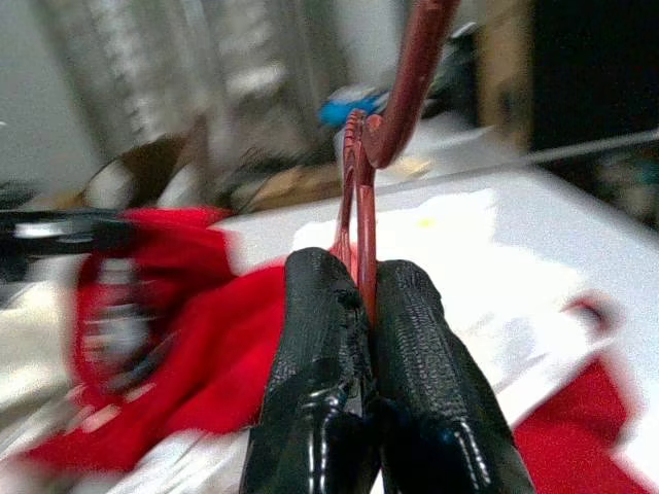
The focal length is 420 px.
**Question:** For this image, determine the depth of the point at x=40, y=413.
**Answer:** 33.8 centimetres

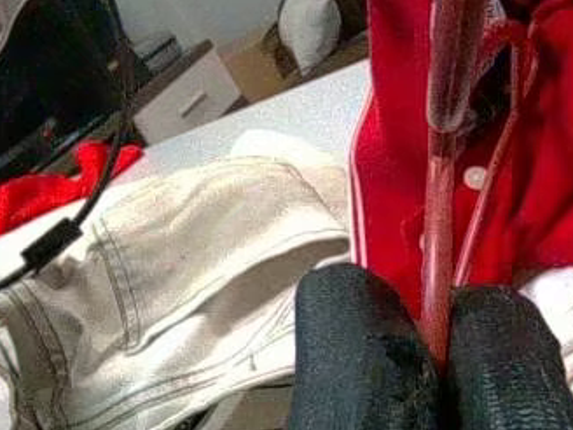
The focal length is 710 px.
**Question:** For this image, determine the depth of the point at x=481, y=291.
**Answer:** 8.8 centimetres

